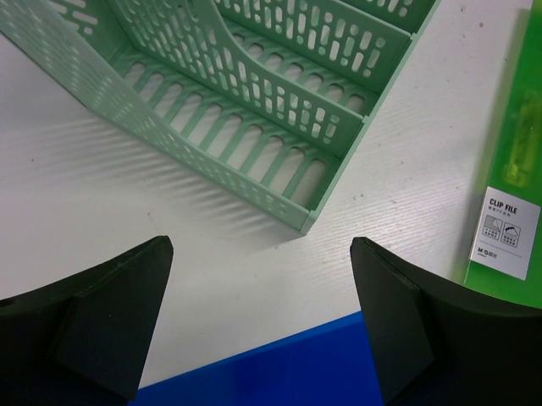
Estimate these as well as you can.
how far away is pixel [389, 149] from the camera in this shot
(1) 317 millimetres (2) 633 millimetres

1

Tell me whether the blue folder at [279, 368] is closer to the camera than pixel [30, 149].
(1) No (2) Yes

2

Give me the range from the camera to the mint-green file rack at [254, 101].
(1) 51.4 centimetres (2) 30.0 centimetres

2

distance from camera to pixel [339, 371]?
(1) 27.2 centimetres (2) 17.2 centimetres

1

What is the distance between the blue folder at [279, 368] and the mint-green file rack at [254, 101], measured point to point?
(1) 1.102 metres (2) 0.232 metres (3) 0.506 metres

2

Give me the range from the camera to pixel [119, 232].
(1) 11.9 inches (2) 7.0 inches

1

